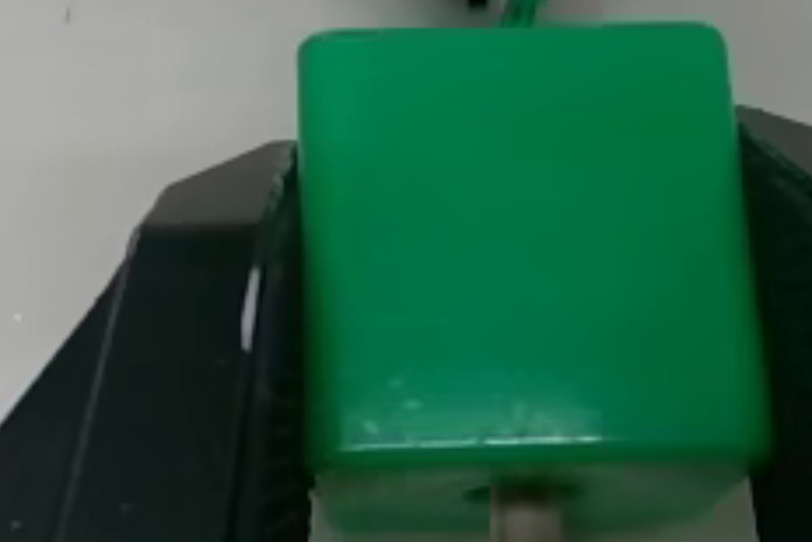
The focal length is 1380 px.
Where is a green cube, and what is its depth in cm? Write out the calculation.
Position in the image: (526, 267)
Edge pixels: (524, 25), (539, 476)
Size in pixels = sqrt((539 - 524)^2 + (476 - 25)^2) = 451 px
Actual size: about 2.8 cm
Depth = focal length * actual size / size in pixels = 1380 * 2.8 / 451 = 8.6 cm
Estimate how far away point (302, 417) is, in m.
0.079
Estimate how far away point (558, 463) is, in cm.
7.9
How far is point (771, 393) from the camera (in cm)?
8.1
